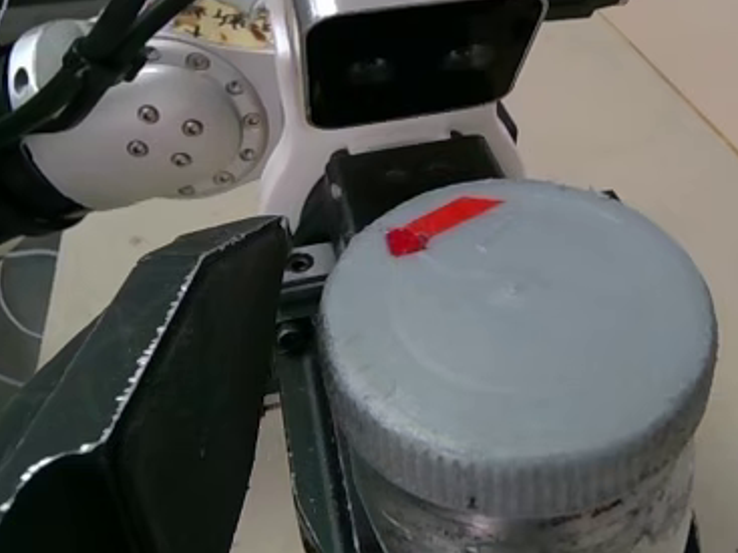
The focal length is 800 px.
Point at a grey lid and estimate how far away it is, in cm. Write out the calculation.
Location: (519, 366)
Endpoints: (324, 349), (714, 349)
Apparent size = 714 - 324 = 390 px
Actual size ≈ 4.3 cm
Depth = focal length × actual size / apparent size = 800 × 4.3 / 390 = 8.8 cm
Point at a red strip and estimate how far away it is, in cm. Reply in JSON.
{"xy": [409, 240], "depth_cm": 10.3}
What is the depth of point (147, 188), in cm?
24.3
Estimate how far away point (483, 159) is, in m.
0.163
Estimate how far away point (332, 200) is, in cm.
16.0
